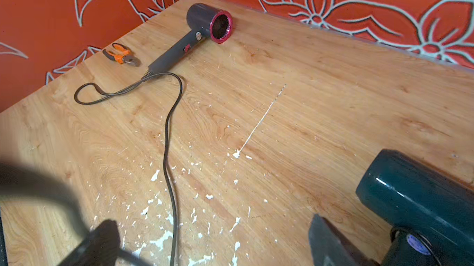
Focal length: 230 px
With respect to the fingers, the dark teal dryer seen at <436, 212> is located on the right.
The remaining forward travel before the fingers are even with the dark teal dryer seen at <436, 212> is 9.4 cm.
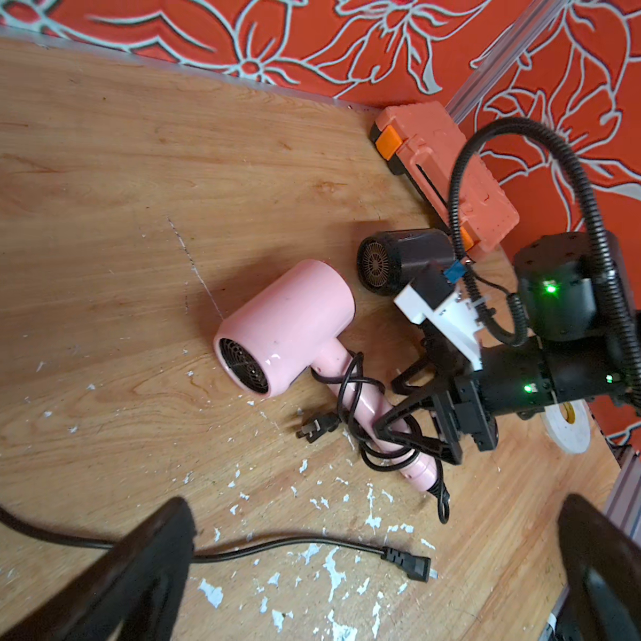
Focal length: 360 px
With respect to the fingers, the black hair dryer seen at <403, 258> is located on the right.
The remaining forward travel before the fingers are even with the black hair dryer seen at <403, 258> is 33.6 cm.
